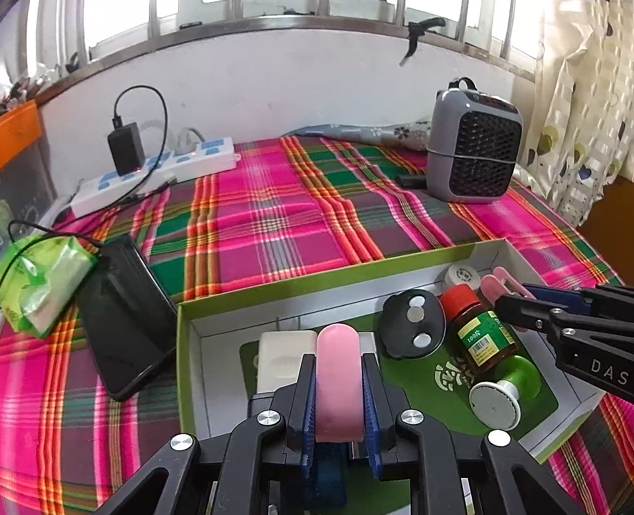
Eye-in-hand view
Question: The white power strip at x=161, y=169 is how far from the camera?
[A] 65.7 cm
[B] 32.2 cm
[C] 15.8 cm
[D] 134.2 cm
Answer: [B]

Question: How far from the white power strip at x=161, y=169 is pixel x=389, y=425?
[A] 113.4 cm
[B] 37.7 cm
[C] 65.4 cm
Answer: [B]

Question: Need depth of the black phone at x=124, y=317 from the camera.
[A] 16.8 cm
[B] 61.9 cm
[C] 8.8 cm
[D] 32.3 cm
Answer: [A]

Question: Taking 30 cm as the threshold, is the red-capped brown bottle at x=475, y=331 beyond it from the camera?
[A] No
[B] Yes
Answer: [A]

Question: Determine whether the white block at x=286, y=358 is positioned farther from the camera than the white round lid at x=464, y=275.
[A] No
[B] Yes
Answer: [A]

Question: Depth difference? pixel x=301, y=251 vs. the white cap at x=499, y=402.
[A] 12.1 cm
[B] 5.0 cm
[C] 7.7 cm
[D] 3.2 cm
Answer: [A]

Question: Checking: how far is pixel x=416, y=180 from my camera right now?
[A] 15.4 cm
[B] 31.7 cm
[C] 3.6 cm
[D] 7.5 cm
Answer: [B]

